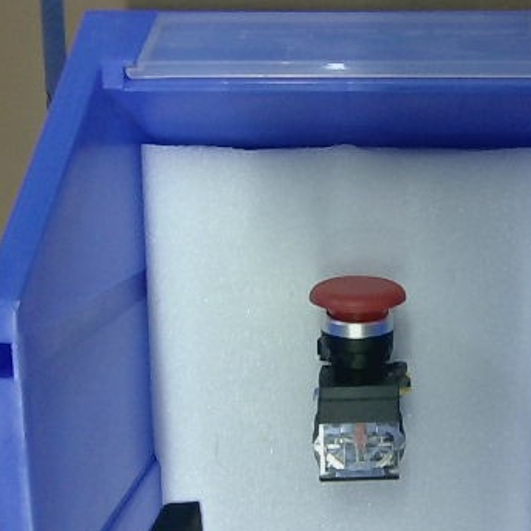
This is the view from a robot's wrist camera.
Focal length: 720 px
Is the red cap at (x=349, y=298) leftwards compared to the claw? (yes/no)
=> yes
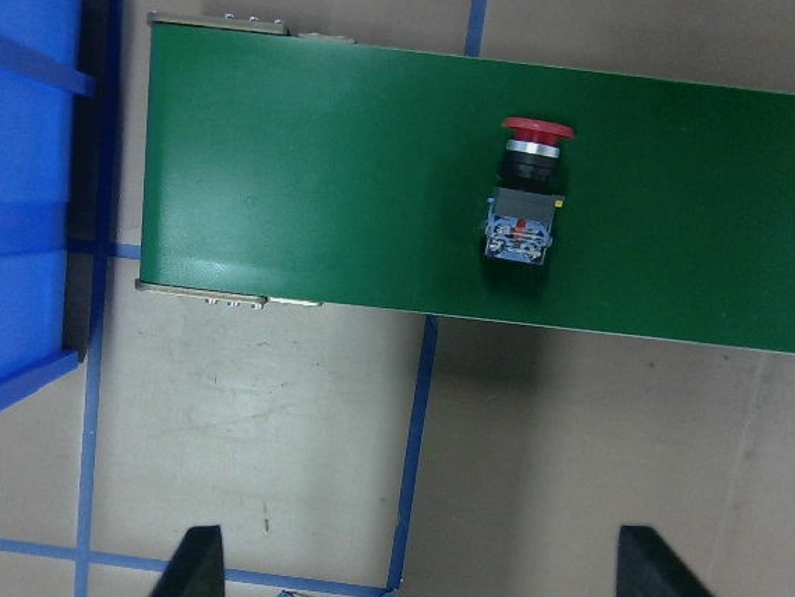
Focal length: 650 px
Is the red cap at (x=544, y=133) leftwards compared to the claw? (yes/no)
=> no
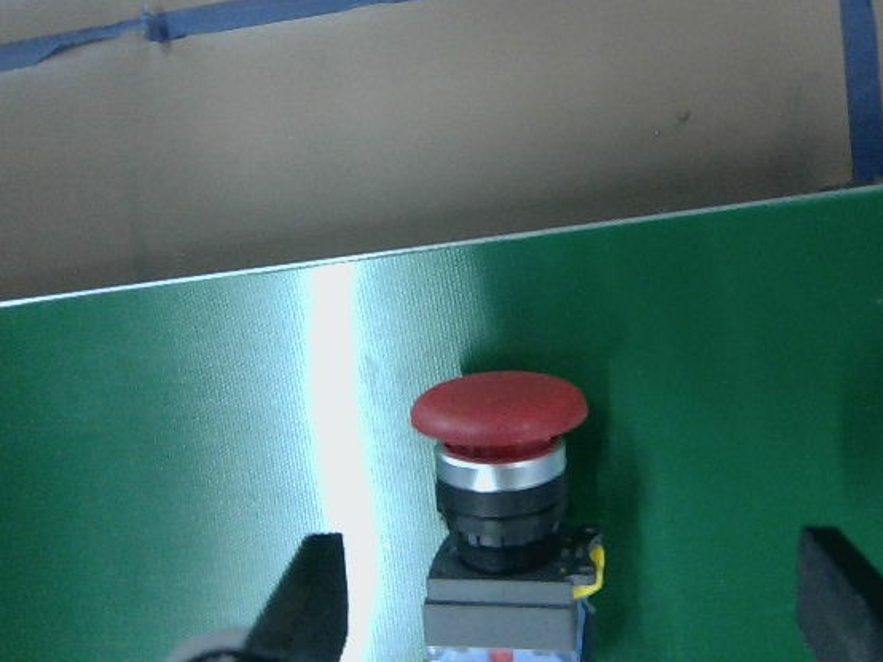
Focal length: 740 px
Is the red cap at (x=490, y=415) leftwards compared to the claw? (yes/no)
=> yes
